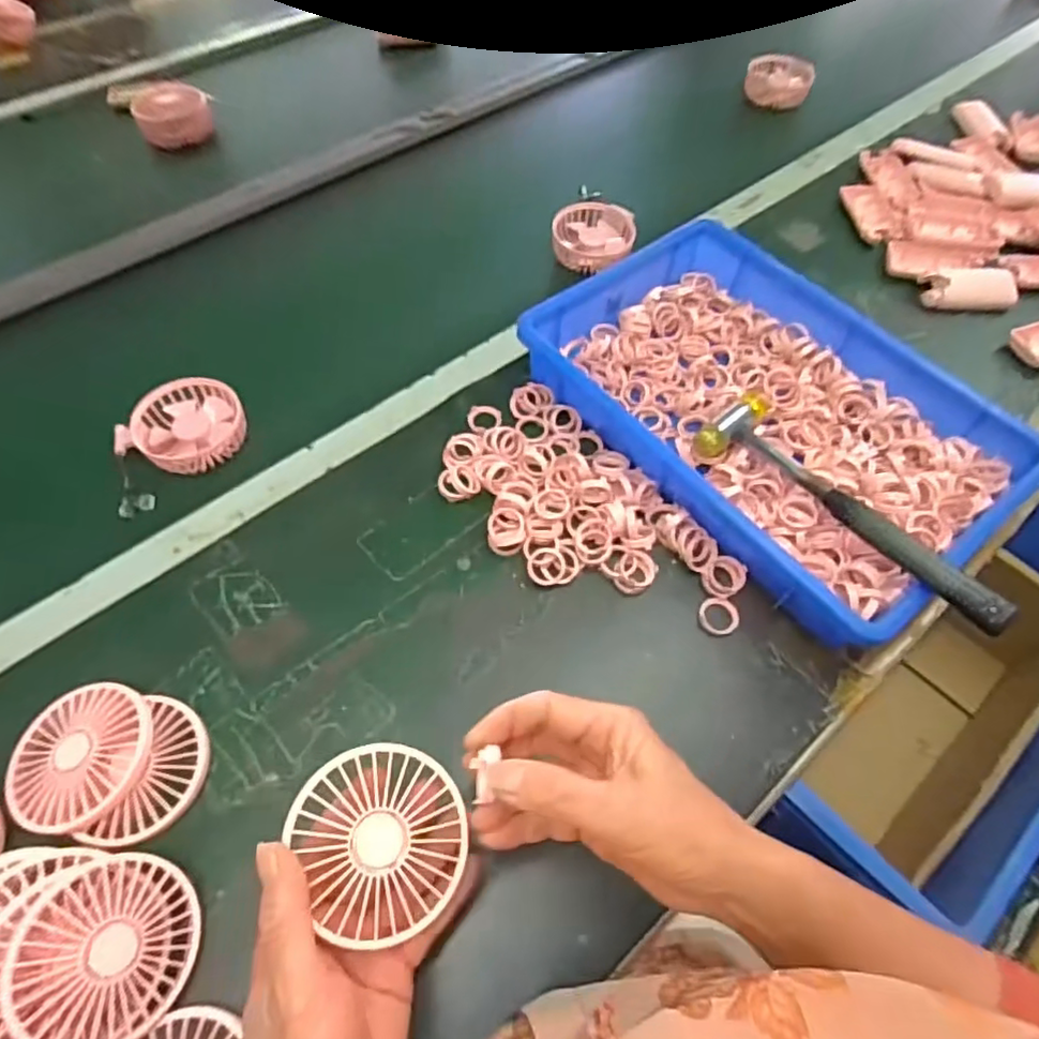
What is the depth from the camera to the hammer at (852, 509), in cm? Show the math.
Opposite edges: (706, 424), (1016, 615)
Physical size parallel to the image plane ~ 26.3 cm
Apparent size = sqrt((1016 - 706)**2 + (615 - 424)**2) = 364 px
Focal length ~ 640 px
Distance = focal length * physical size / apparent size = 640 * 26.3 / 364 = 46.2 cm
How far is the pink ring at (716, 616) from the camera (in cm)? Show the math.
Opposite edges: (697, 616), (739, 617)
Physical size parallel to the image plane ~ 3.1 cm
Apparent size = sqrt((739 - 697)**2 + (617 - 616)**2) = 42 px
Distance = focal length * physical size / apparent size = 640 * 3.1 / 42 = 47.2 cm
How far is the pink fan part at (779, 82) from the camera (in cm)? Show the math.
Opposite edges: (743, 82), (813, 82)
Physical size parallel to the image plane ~ 10.0 cm
Apparent size = 813 - 743 = 70 px
Distance = focal length * physical size / apparent size = 640 * 10.0 / 70 = 91.4 cm
